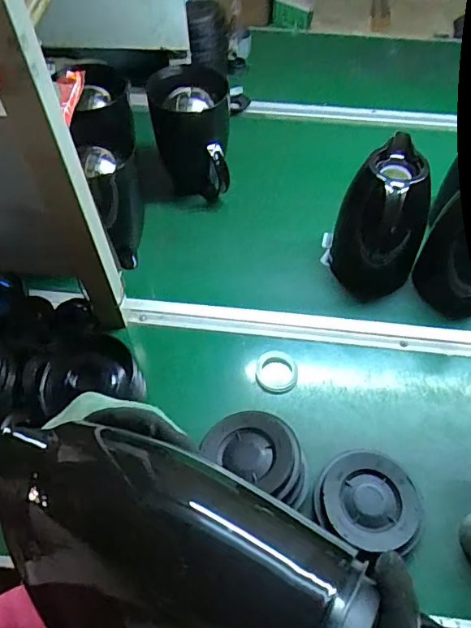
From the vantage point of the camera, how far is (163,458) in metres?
0.291

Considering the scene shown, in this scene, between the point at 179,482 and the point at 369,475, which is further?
the point at 369,475

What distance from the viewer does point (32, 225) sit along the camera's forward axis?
0.676 metres

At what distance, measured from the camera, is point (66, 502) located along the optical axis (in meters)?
0.284

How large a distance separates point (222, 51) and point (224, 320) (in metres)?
0.566

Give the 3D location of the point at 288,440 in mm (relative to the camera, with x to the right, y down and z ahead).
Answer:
(61, 145, 565)

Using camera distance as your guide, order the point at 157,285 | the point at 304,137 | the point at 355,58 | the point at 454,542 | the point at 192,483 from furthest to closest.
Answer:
1. the point at 355,58
2. the point at 304,137
3. the point at 157,285
4. the point at 454,542
5. the point at 192,483

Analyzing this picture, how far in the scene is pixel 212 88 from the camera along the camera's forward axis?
2.468ft

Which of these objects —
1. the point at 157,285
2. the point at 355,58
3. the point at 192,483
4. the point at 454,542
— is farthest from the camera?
the point at 355,58

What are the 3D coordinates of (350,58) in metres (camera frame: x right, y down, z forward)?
(0.249, -0.553, 1.073)

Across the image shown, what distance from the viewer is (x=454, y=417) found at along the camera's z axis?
628 mm

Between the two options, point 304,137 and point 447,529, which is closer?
point 447,529

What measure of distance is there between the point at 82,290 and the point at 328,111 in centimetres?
58.0

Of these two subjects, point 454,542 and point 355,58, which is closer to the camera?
point 454,542

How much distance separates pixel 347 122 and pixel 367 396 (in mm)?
559

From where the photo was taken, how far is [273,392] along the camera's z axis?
0.650 metres

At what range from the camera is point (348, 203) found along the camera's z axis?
680mm

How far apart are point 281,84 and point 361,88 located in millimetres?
183

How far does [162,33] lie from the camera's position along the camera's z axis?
892mm

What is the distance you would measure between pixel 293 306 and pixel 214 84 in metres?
0.358

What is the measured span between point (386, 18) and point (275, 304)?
100.8 centimetres

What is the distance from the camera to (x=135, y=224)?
74.6 centimetres

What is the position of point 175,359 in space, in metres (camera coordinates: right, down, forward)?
(-0.083, 0.063, 0.681)
